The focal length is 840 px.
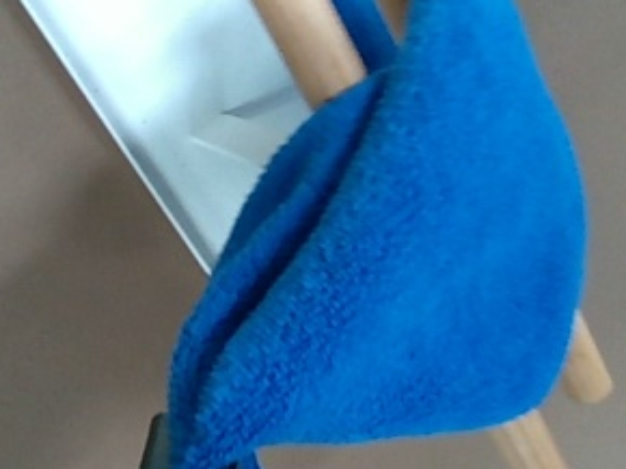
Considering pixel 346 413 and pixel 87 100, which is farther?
pixel 87 100

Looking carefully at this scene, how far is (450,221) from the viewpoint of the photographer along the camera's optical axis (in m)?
0.16

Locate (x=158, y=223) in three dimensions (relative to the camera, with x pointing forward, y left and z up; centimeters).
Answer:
(30.9, 5.7, 0.4)

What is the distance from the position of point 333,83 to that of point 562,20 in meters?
0.22

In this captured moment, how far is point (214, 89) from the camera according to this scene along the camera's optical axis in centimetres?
30.4

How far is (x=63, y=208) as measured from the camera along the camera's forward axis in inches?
11.50

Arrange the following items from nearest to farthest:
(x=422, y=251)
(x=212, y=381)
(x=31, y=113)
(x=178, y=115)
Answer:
1. (x=212, y=381)
2. (x=422, y=251)
3. (x=31, y=113)
4. (x=178, y=115)

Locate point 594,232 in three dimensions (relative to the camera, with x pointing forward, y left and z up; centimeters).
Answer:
(40.0, -13.0, 0.2)

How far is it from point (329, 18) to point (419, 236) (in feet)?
0.17

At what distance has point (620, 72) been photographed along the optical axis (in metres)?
0.39

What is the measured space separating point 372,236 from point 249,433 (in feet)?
0.13

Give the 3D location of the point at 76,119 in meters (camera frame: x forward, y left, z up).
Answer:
(0.287, 0.083, 0.040)

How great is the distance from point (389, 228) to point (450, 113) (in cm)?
2.8

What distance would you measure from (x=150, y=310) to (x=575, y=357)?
14.9 centimetres

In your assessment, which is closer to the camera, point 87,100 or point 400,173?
point 400,173

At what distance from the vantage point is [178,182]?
12.06 inches

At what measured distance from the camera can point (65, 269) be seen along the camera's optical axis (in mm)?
298

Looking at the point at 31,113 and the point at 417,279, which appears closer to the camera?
the point at 417,279

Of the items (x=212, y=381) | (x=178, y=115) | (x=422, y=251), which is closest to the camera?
(x=212, y=381)

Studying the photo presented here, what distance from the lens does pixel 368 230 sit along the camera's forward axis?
14.9 centimetres

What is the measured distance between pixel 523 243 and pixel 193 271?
0.539 feet

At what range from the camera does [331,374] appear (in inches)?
5.83

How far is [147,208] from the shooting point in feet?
1.00
